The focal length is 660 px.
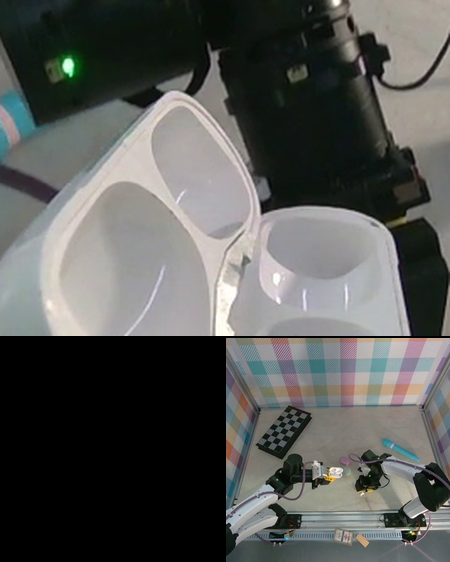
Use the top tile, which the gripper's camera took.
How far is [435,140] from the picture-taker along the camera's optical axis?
1.468 feet

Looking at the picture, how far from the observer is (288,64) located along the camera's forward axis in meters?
0.235

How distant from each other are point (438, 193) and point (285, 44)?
0.703ft

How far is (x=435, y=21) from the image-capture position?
57.4cm

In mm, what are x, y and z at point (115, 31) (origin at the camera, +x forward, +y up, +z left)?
(213, 42, 33)

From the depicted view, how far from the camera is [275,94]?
239mm

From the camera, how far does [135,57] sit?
0.717 feet

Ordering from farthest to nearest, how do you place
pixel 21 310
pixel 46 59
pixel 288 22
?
pixel 288 22
pixel 46 59
pixel 21 310

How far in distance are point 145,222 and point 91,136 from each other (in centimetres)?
45.7

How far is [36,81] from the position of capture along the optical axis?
21.0cm

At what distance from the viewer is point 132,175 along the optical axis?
0.070 metres

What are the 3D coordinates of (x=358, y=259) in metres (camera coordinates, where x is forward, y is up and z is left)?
(0.090, -0.013, -0.018)

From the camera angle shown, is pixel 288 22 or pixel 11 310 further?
pixel 288 22

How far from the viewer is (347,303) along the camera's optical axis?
7.6 cm

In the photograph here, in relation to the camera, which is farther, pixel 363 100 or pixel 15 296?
pixel 363 100

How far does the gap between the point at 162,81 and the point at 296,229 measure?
14.5cm

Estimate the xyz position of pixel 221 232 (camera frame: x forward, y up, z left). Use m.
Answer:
(0.084, -0.008, 0.000)

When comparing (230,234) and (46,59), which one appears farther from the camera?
(46,59)

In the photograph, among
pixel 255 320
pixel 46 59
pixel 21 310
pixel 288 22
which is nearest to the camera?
pixel 21 310

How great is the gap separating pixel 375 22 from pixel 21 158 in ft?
1.049

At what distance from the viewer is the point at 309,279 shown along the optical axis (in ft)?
0.272

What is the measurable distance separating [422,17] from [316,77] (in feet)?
1.277

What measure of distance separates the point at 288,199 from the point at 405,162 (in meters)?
0.046
